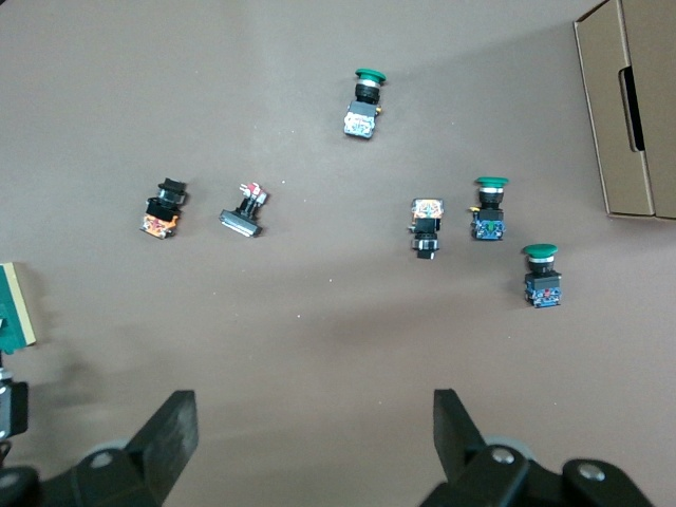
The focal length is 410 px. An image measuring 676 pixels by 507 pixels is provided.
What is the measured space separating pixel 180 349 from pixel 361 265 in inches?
11.31

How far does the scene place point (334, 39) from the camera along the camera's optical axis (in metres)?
0.51

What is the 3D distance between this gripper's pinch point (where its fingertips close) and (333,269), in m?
0.39

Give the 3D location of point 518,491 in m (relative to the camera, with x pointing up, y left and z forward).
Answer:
(-0.055, -0.041, 0.094)

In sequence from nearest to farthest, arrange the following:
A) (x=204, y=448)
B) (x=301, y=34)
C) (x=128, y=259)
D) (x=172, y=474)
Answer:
(x=172, y=474)
(x=301, y=34)
(x=128, y=259)
(x=204, y=448)

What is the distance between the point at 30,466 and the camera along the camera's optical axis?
62.5 cm

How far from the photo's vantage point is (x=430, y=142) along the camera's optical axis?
52.5 cm

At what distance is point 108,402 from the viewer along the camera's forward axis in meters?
0.60

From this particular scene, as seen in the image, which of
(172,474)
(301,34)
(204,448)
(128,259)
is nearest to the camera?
(172,474)

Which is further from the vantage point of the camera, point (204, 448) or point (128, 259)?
point (204, 448)

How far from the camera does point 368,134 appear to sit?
19.97 inches

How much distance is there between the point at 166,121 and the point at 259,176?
14.2 cm

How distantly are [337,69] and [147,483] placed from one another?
0.51 m

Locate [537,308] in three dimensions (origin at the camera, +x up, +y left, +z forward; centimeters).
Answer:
(-7.3, -26.6, 55.1)

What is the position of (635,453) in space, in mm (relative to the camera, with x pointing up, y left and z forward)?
(-281, -417, 574)

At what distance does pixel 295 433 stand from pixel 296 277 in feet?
0.77

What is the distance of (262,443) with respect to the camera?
0.60m

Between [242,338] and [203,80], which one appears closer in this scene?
[203,80]

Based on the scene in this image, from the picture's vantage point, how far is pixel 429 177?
532mm

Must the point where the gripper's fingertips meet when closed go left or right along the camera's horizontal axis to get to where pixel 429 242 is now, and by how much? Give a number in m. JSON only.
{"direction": "right", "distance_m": 0.124}

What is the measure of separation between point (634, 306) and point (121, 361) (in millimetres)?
720

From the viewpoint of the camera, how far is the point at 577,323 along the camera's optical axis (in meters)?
0.55

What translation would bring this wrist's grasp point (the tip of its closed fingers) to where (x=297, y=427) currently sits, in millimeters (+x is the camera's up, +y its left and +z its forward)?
(-191, 52, 430)

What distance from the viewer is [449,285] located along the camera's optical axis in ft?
1.81

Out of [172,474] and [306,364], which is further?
[306,364]

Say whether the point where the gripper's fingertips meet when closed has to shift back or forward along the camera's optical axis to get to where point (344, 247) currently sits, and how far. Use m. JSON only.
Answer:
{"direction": "forward", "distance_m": 0.387}

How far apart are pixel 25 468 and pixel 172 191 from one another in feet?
1.53
